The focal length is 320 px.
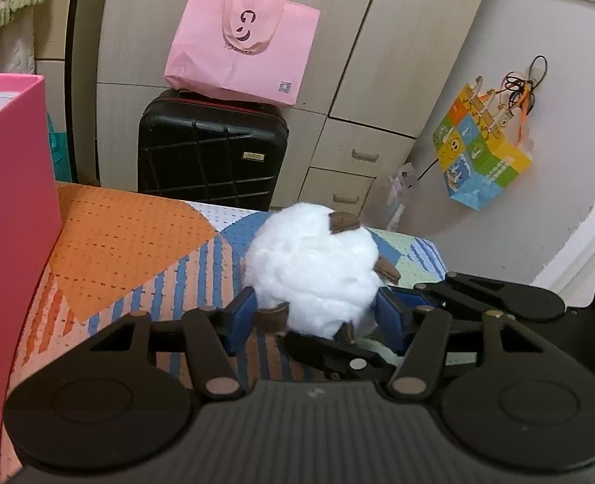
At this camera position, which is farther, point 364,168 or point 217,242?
point 364,168

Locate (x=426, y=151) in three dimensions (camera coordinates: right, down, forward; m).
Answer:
(0.436, -0.302, 0.988)

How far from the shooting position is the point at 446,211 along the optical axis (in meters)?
0.86

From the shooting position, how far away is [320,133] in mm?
950

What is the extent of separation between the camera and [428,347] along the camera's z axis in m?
0.08

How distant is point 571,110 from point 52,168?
82.7 centimetres

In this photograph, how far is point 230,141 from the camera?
668 mm

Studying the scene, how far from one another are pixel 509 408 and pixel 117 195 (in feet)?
0.88

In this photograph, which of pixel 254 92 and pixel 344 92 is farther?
pixel 344 92

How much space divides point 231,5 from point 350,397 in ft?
2.57

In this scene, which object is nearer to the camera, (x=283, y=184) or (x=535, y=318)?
(x=535, y=318)

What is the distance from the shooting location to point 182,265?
0.664 ft

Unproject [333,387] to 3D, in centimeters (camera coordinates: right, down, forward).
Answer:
(0.7, 2.8, 5.8)

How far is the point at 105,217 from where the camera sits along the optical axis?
206 millimetres

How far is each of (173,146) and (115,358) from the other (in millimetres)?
679

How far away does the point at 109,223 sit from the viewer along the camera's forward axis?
0.20m

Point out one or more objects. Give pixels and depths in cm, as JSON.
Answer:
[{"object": "patterned mat", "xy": [131, 246], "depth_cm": 19.8}, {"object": "pink tote bag", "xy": [242, 45], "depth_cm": 61.1}]

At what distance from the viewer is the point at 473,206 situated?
2.265ft
